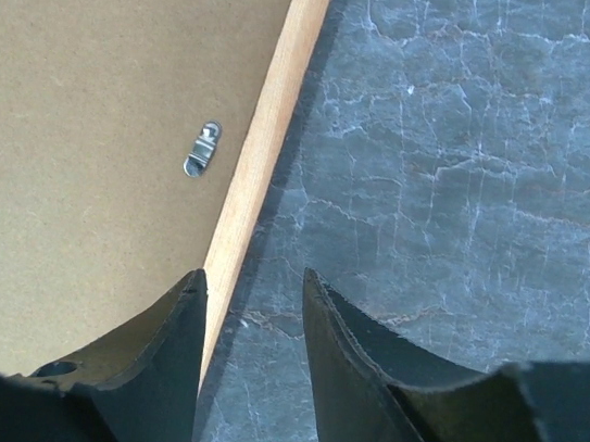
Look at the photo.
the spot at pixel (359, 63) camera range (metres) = 0.205
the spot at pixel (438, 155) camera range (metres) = 0.212
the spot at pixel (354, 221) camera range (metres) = 0.208
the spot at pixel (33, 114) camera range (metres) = 0.179
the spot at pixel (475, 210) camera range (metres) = 0.216
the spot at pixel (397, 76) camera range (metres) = 0.208
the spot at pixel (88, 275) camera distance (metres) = 0.183
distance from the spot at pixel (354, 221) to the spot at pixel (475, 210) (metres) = 0.055
